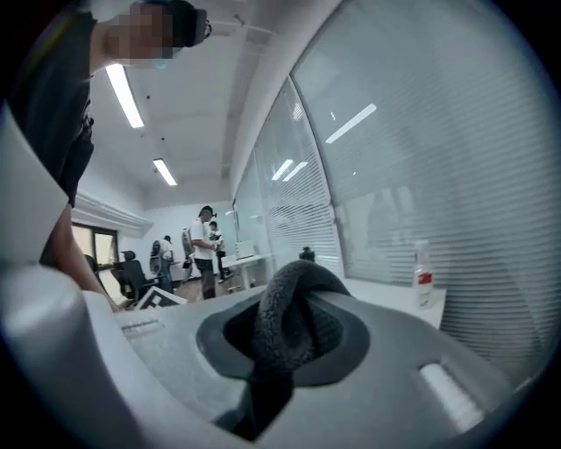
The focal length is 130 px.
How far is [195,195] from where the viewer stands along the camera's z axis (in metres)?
4.263

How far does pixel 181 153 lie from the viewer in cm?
277.4

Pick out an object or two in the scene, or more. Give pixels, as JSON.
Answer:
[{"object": "bunched grey cloth", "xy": [285, 307]}]

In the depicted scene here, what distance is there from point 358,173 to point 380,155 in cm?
12.9

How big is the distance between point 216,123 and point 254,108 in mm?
1256

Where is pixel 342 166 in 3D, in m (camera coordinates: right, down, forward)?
(0.312, -0.289, 0.630)

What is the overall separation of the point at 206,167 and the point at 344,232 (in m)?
4.547

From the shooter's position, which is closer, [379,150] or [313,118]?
[379,150]

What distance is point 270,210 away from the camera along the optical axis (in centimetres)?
157.9

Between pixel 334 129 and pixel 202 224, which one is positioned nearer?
pixel 334 129

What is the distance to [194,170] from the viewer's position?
3.678 metres

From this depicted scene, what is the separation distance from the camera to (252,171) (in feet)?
6.728

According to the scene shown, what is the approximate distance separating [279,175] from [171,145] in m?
3.167

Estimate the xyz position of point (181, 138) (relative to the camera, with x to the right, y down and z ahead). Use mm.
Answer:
(-2331, -1913, 2300)

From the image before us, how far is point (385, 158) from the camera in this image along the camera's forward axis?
0.430 meters

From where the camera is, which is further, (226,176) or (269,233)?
(226,176)

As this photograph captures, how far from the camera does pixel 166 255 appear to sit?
278.5 centimetres

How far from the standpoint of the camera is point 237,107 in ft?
6.751
